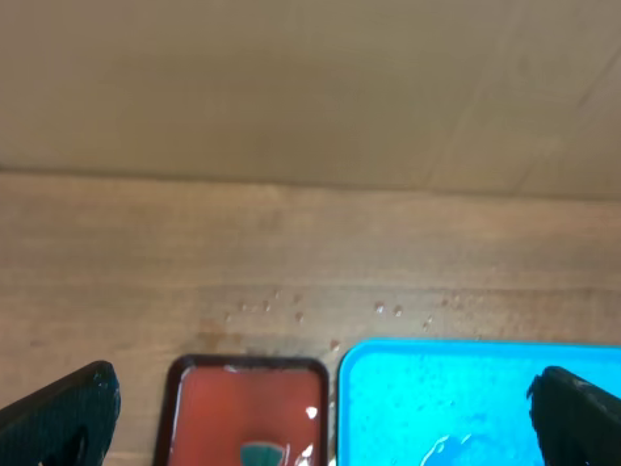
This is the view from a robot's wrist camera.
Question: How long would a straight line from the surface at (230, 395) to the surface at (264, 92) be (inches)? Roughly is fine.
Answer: It's about 15 in.

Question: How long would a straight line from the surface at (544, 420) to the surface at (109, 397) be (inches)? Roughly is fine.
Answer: It's about 4 in.

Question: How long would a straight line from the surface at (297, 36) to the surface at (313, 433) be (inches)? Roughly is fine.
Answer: It's about 18 in.

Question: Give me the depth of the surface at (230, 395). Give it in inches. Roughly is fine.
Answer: It's roughly 20 in from the lens.

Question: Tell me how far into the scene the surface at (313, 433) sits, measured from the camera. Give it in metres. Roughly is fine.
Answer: Roughly 0.50 m.

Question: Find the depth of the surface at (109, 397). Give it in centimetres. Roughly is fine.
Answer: Somewhere near 9 cm.

